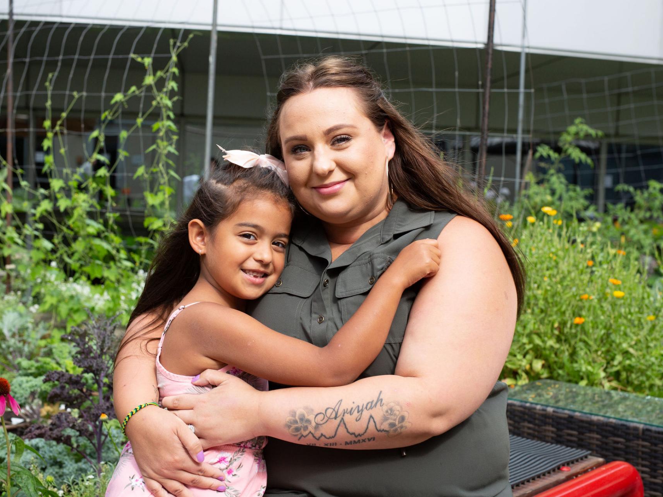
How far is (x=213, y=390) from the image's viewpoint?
1516 millimetres

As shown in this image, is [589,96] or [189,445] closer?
[189,445]

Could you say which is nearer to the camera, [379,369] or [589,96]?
[379,369]

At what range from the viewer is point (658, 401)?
3089 mm

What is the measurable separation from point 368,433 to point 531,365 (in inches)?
114

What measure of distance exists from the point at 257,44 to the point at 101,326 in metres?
5.79

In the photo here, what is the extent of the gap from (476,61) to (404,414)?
8.59 metres

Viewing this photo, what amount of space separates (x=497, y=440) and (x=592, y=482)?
0.68m

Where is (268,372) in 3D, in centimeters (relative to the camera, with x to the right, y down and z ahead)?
(-14, 28, 150)

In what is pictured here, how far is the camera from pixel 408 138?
1.80m

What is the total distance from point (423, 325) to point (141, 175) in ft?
13.7

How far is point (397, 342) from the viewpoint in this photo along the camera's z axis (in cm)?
154

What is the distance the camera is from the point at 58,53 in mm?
9980

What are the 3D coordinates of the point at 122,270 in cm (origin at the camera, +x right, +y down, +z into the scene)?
(-152, 16, 481)

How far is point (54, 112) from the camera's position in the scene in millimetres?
10368

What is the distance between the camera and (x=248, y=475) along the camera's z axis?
5.18 ft

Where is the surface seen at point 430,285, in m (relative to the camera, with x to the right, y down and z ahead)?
(0.23, 0.08, 1.50)

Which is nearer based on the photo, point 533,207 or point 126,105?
point 126,105

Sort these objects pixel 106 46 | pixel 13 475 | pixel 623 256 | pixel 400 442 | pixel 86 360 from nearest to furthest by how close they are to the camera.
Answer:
pixel 400 442
pixel 13 475
pixel 86 360
pixel 623 256
pixel 106 46

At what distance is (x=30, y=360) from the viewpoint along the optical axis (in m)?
3.85

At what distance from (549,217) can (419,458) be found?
4.92m

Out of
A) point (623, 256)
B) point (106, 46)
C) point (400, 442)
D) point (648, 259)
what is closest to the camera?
point (400, 442)

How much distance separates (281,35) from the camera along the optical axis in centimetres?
819
